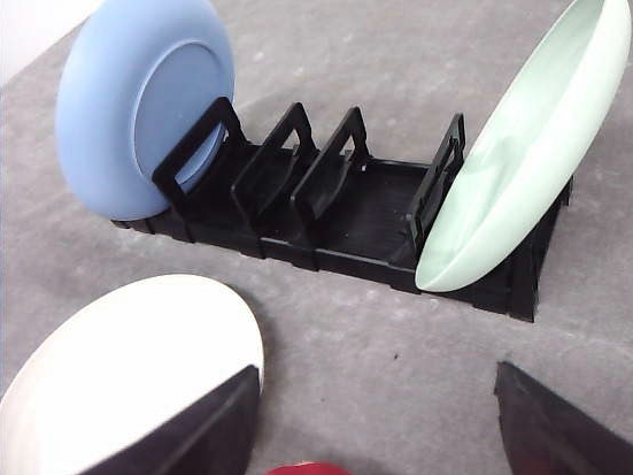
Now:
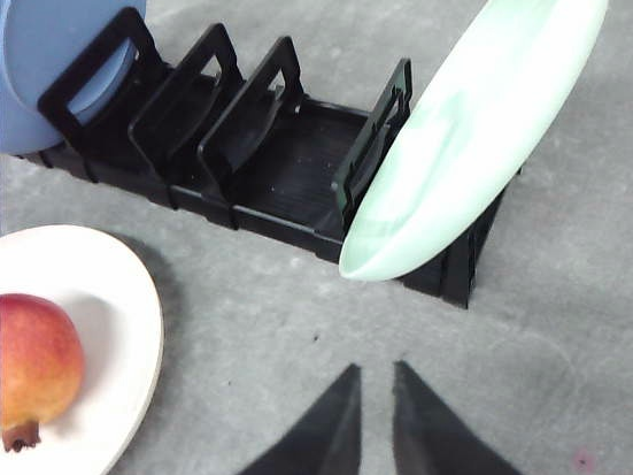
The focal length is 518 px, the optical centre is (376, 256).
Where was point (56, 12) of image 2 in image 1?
[172, 100]
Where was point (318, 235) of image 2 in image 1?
[392, 266]
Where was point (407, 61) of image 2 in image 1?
[460, 116]
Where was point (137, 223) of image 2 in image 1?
[230, 273]
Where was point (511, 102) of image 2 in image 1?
[562, 116]
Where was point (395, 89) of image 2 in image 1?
[452, 139]
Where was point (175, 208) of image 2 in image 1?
[263, 258]
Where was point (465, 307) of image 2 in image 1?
[532, 321]
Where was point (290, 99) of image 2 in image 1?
[357, 160]
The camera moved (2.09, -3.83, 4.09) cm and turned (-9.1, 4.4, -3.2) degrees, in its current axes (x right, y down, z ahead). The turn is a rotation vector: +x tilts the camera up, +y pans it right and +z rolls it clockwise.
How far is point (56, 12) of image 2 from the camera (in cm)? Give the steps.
Match in image 1: (172, 100)
Lens distortion: small
With the camera's turn undone = (172, 100) rotated by (9.1, -4.4, 3.2) degrees = (121, -16)
Disparity in x = 121 - 56 = 65 px
Pixels from centre = 121 - 376 = -255 px
Depth = (focal length * move right - pixels from centre * move ahead) / disparity = (518 * 2.09 - (-255) * 4.09) / 65 = (1082.62 - (-1042.95)) / 65 = 2125.57 / 65 = 32.7 cm
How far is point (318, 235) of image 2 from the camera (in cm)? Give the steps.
Match in image 1: (392, 266)
Lens distortion: small
With the camera's turn undone = (392, 266) rotated by (9.1, -4.4, 3.2) degrees = (354, 183)
Disparity in y = 183 - 235 = -52 px
Pixels from centre = 183 - 256 = -73 px
Depth = (focal length * move down - pixels from centre * move ahead) / disparity = (518 * (-3.83) - (-73) * 4.09) / (-52) = (-1983.94 - (-298.57)) / (-52) = -1685.37 / (-52) = 32.4 cm
